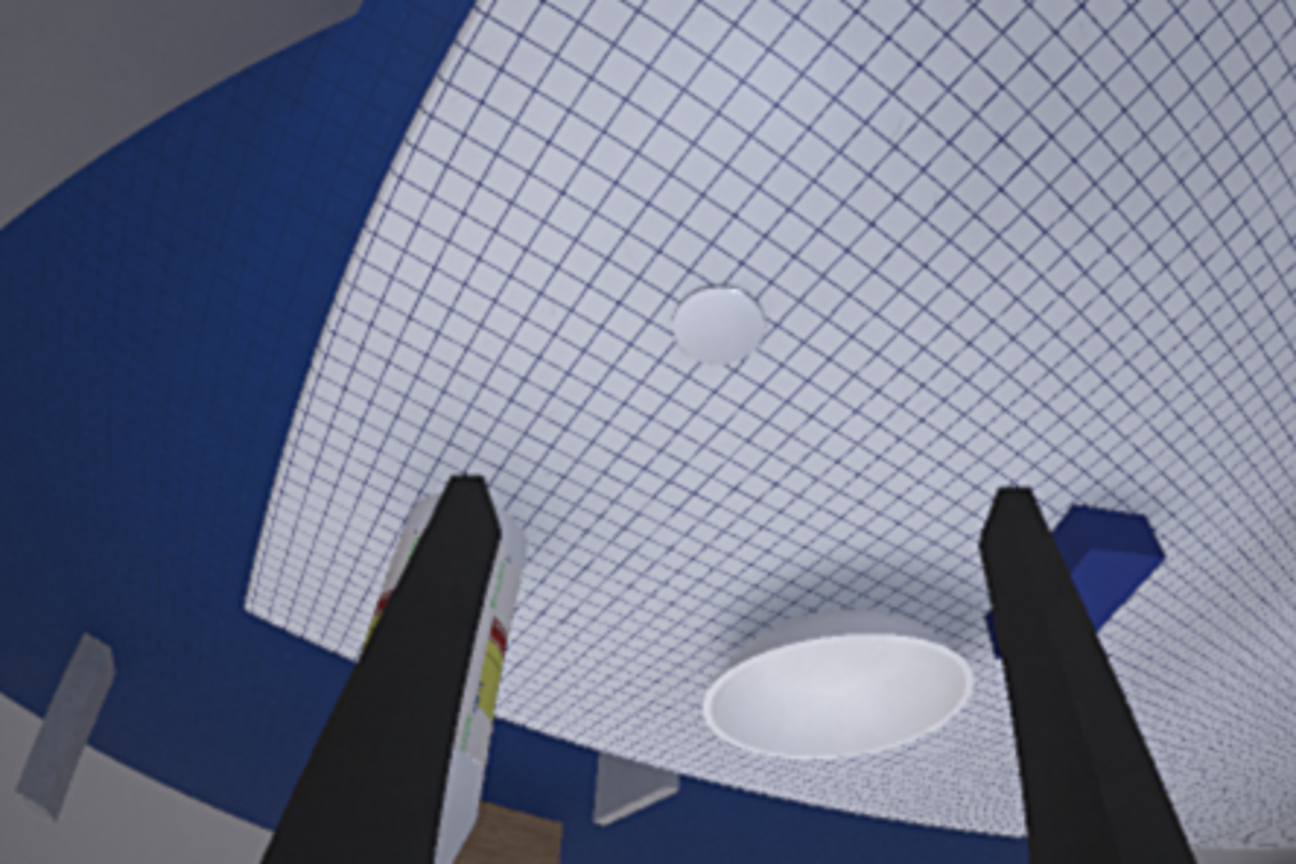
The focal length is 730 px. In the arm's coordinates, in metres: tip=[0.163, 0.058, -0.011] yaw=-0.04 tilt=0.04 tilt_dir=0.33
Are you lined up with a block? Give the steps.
Block: pixel (1101, 558)
Where the gripper would land: (734, 293)
Gap right in the picture: about 0.129 m
Gap up in the picture: about -0.089 m
Picture right, in the arm's axes = (cos(yaw), sin(yaw)) = (cos(-0.04), sin(-0.04)) = (0.999, -0.040)
Picture up, in the arm's axes = (-sin(yaw), cos(yaw)) = (0.040, 0.999)
Move = gap right * picture right + gap up * picture up = 0.129 * (0.999, -0.040) + (-0.089) * (0.040, 0.999) = (0.125, -0.094) m
Target = tip + move = (0.163, 0.058) + (0.125, -0.094) = (0.288, -0.036) m
Distance to move = sqrt(0.125^2 + (-0.094)^2) = 0.156 m
Lined up (within 0.02 m)? 0.156 >= 0.02, so no
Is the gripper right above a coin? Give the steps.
Coin: pixel (719, 325)
Where the gripper would land: (734, 293)
Gap right in the picture: about -0.004 m
Gap up in the picture: about -0.010 m
Picture right, in the arm's axes = (cos(yaw), sin(yaw)) = (cos(-0.04), sin(-0.04)) = (0.999, -0.040)
Picture up, in the arm's axes = (-sin(yaw), cos(yaw)) = (0.040, 0.999)
Move = gap right * picture right + gap up * picture up = -0.004 * (0.999, -0.040) + (-0.010) * (0.040, 0.999) = (-0.004, -0.010) m
Target = tip + move = (0.163, 0.058) + (-0.004, -0.010) = (0.159, 0.048) m
Distance to move = sqrt((-0.004)^2 + (-0.010)^2) = 0.011 m
Lined up (within 0.02 m)? 0.011 < 0.02, so yes
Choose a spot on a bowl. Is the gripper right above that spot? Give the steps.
Bowl: pixel (836, 687)
Where the gripper would land: (734, 293)
Gap right in the picture: about 0.048 m
Gap up in the picture: about -0.199 m
Picture right, in the arm's axes = (cos(yaw), sin(yaw)) = (cos(-0.04), sin(-0.04)) = (0.999, -0.040)
Picture up, in the arm's axes = (-sin(yaw), cos(yaw)) = (0.040, 0.999)
Move = gap right * picture right + gap up * picture up = 0.048 * (0.999, -0.040) + (-0.199) * (0.040, 0.999) = (0.040, -0.201) m
Target = tip + move = (0.163, 0.058) + (0.040, -0.201) = (0.203, -0.143) m
Distance to move = sqrt(0.040^2 + (-0.201)^2) = 0.205 m
Lined up (within 0.02 m)? 0.205 >= 0.02, so no
